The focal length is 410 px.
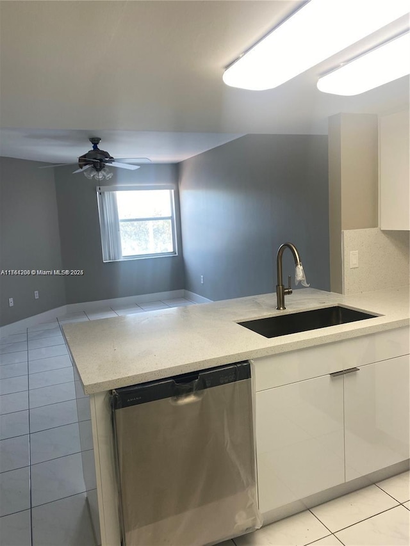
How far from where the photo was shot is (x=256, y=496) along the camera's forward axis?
72.1 inches

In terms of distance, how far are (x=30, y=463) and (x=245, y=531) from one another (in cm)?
152

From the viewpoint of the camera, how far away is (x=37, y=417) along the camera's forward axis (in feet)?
10.5

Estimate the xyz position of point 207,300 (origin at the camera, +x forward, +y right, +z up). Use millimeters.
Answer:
(6676, 47, -445)

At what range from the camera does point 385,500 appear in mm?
2117

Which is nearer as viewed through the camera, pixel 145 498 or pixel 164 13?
pixel 164 13

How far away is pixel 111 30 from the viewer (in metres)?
1.38

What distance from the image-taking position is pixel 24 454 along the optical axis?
8.89ft

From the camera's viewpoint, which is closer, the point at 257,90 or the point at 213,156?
the point at 257,90

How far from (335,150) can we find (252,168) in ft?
7.81

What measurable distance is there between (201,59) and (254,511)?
189 centimetres

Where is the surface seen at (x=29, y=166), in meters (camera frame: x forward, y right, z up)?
(6.09, -2.58, 1.57)

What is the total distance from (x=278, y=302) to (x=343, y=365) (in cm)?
55

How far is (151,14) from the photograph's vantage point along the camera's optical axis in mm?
1288

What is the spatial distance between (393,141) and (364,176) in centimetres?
27

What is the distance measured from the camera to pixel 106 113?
2387 millimetres

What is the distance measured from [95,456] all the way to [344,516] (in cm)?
129

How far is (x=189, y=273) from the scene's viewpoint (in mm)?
7430

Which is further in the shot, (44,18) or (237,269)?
(237,269)

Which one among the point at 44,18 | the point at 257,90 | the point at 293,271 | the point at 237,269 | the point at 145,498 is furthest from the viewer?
the point at 237,269

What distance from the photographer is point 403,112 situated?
248cm

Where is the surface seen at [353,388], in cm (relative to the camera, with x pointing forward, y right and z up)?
(203, 73, -57)

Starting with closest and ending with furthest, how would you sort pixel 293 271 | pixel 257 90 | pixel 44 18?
pixel 44 18, pixel 257 90, pixel 293 271
